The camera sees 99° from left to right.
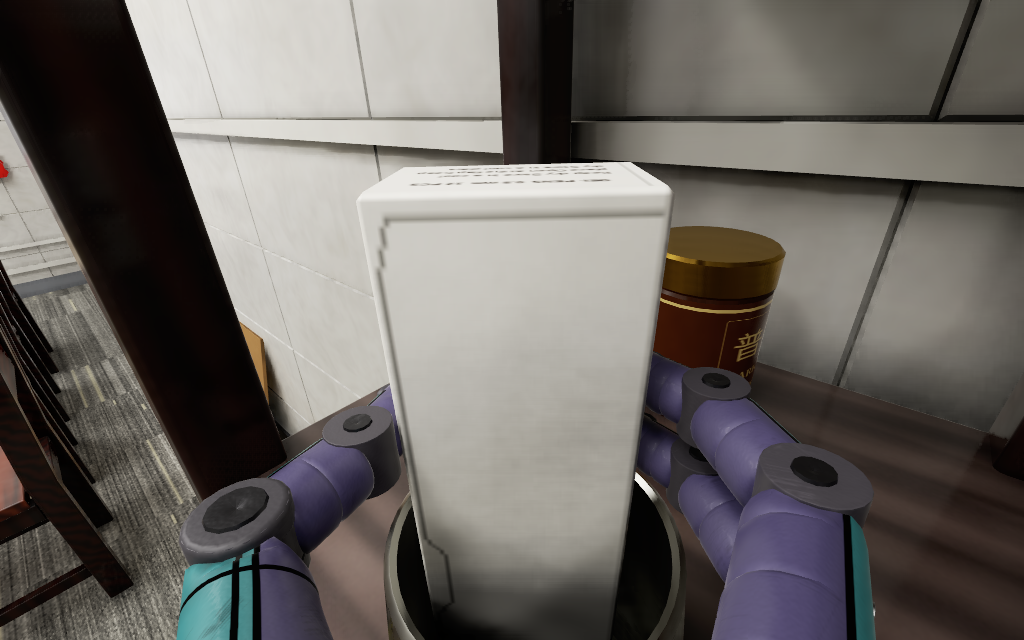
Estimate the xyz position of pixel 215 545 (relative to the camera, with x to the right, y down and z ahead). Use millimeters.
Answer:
(-37, 28, 55)

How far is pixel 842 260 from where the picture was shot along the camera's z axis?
1.018ft

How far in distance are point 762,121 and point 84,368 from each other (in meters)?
3.241

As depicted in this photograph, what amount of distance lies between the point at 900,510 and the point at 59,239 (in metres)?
4.863

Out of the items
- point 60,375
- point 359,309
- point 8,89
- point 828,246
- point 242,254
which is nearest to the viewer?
point 8,89

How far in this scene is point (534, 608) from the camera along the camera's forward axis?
103 millimetres

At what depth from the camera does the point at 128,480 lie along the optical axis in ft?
5.336

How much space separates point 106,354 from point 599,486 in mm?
3343

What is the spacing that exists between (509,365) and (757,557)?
0.041 metres

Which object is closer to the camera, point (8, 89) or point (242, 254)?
point (8, 89)

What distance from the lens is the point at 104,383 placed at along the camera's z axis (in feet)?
7.273

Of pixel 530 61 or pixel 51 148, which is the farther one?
pixel 530 61

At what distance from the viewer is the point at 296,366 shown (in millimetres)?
1286

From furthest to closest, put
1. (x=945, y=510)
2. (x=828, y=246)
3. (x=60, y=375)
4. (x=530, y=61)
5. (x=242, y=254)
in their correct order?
(x=60, y=375), (x=242, y=254), (x=530, y=61), (x=828, y=246), (x=945, y=510)

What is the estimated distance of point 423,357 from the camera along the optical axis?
72 millimetres

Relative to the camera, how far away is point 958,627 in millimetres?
171

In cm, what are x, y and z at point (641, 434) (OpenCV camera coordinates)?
(2.6, 2.3, 8.7)

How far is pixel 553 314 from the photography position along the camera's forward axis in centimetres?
6.8

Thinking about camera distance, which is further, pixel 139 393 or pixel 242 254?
pixel 139 393

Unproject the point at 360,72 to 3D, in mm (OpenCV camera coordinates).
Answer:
(-207, -337, 595)

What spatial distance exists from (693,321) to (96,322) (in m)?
3.859

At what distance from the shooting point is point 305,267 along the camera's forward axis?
0.978m

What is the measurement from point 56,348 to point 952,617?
146.64 inches
